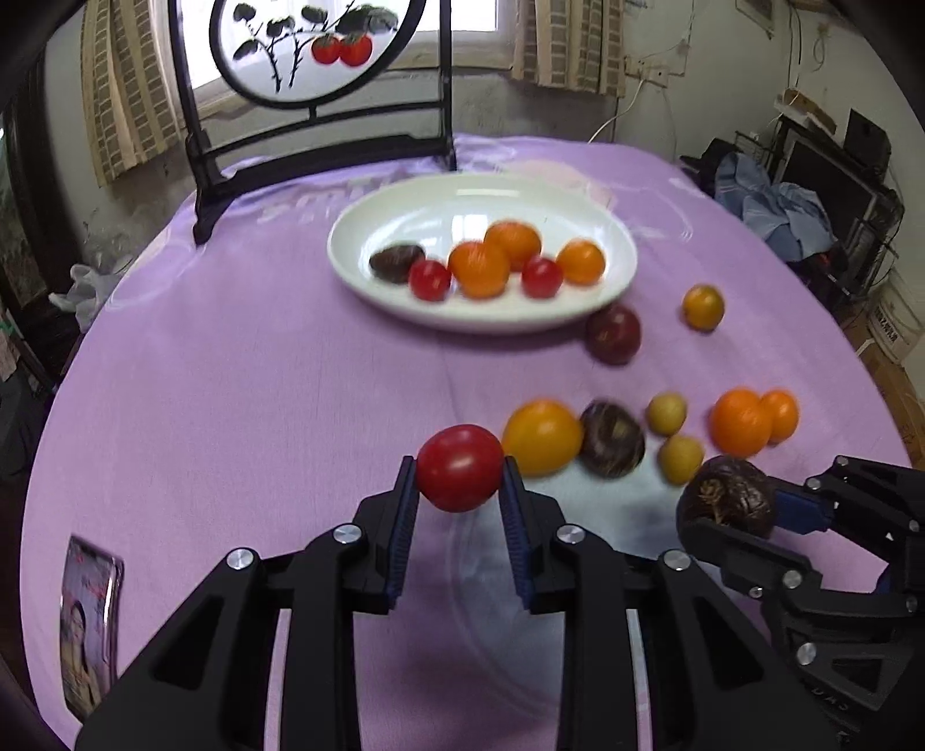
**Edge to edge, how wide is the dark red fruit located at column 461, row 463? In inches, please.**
The dark red fruit located at column 461, row 463: about 1.1 inches.

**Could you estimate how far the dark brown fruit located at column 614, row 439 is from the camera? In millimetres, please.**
About 167 millimetres.

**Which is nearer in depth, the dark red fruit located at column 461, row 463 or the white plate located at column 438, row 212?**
The dark red fruit sits closer.

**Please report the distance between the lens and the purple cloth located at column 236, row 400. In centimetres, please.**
Somewhere near 20.1 centimetres.

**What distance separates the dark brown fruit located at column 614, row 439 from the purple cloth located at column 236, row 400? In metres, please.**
0.228 metres or so.

